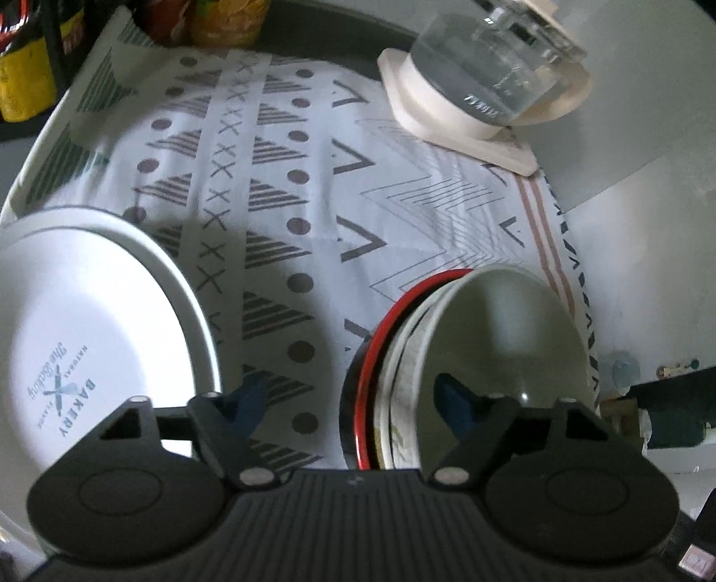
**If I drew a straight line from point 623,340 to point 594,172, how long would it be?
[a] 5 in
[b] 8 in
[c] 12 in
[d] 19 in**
[d]

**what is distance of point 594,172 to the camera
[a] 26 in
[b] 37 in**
[a]

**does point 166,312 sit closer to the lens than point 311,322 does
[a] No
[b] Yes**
[b]

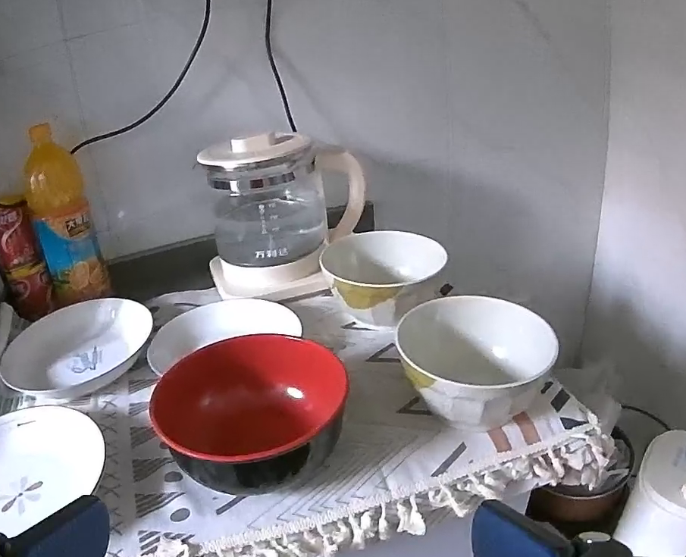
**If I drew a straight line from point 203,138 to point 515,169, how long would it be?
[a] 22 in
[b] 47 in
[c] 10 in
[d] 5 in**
[a]

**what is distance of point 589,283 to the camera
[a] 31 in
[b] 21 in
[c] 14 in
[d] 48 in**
[d]

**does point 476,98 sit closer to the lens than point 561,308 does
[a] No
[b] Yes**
[b]

